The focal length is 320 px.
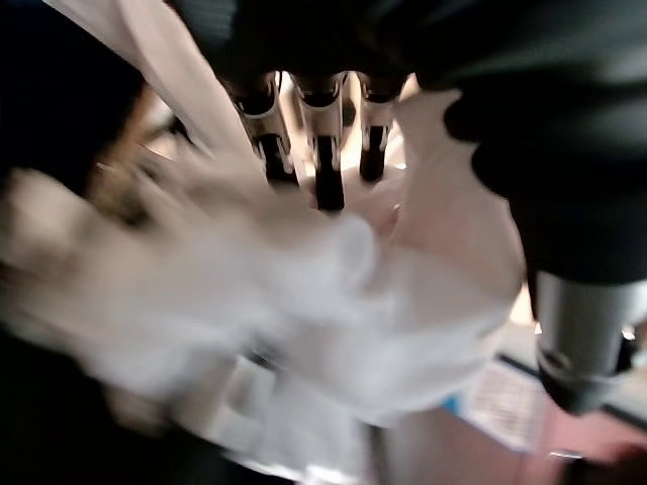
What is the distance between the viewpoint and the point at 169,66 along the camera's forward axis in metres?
0.142

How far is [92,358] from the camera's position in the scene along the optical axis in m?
0.108

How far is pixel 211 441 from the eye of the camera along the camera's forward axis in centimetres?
11.9

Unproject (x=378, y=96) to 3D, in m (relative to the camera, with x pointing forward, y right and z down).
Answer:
(0.120, 0.018, -0.062)

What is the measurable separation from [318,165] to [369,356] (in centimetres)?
8.3

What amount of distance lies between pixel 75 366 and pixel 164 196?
4.02 inches

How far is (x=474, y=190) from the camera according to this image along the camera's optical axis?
113 mm

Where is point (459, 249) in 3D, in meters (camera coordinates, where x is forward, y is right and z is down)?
(0.117, 0.048, -0.004)

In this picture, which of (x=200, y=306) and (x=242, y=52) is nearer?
(x=242, y=52)

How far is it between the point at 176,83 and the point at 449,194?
0.429 ft

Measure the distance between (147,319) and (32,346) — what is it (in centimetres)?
8.4

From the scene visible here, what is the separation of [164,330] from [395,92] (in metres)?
0.120

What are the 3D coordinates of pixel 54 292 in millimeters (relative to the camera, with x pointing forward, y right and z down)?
(106, -92, 11)

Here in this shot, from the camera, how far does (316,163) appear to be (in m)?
0.140

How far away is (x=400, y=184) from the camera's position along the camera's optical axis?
0.142 m

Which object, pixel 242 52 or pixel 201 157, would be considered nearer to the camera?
pixel 242 52

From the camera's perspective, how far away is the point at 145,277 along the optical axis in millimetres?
109

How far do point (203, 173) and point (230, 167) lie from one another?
0.012m

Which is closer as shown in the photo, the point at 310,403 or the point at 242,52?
the point at 242,52

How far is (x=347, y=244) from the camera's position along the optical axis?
0.110 meters

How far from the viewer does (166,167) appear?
0.123 metres
